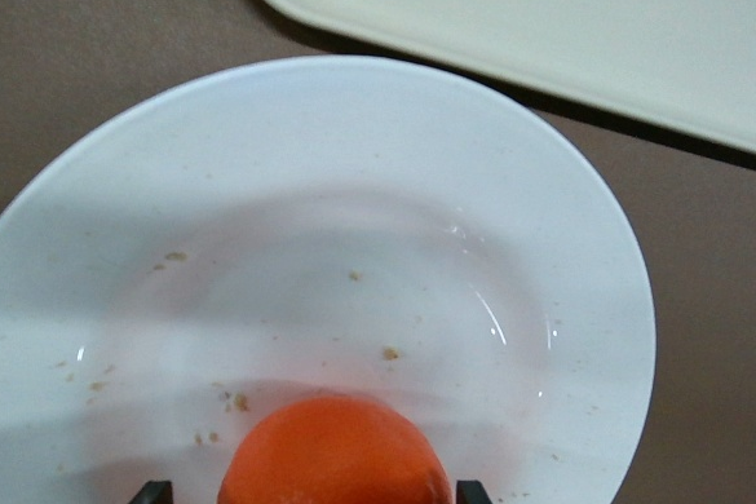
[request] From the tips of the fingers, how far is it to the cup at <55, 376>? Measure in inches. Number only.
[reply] No cup in this image
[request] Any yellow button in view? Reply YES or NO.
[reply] NO
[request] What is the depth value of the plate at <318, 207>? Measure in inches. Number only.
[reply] 6.2
